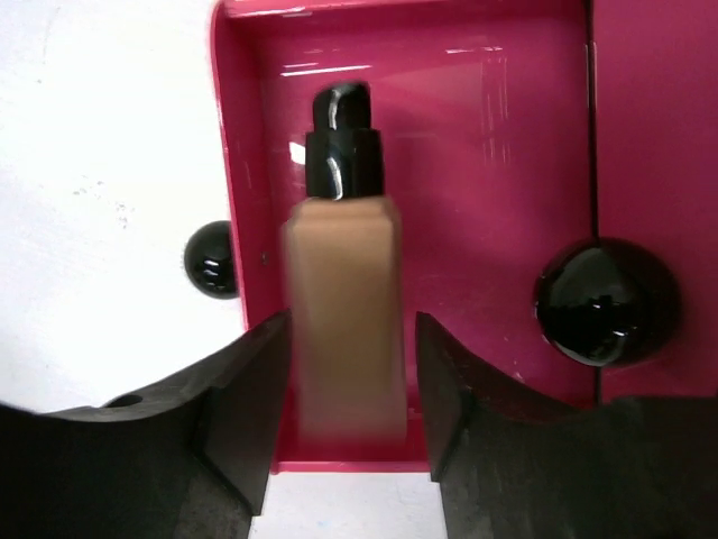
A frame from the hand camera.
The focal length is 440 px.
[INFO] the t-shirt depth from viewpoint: Not in the image.
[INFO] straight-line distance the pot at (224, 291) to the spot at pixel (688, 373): Not in the image.
[INFO] the spot at pixel (569, 143) range from camera: 6.8 inches.
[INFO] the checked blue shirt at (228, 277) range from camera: Not in the image.
[INFO] black cap (x, y): (346, 164)
